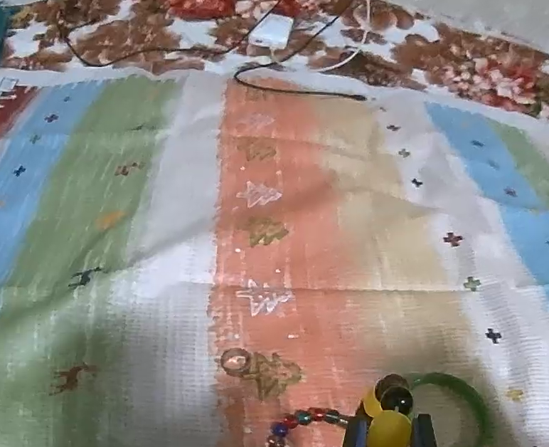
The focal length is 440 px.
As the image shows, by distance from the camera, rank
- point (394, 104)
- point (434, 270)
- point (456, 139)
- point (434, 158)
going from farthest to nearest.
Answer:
point (394, 104)
point (456, 139)
point (434, 158)
point (434, 270)

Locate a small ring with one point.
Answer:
(236, 361)

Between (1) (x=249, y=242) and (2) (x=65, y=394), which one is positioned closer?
(2) (x=65, y=394)

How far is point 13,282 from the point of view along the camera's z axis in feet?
1.056

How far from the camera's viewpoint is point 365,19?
2.760 ft

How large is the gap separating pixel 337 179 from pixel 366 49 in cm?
43.2

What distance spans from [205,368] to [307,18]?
0.768 metres

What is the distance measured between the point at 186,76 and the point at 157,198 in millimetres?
291

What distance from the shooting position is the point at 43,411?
0.243 m

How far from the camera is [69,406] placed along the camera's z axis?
0.248 meters

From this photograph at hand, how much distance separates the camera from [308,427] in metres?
0.258

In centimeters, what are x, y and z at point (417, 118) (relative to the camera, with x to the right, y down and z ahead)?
(20.6, -16.6, 63.0)

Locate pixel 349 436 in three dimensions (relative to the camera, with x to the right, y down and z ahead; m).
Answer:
(0.018, 0.054, 0.100)

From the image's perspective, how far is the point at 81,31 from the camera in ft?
2.332

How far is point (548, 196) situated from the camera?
1.762 ft

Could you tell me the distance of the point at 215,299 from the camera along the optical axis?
0.330m

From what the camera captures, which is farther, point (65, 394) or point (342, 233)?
point (342, 233)

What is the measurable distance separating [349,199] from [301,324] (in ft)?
0.552
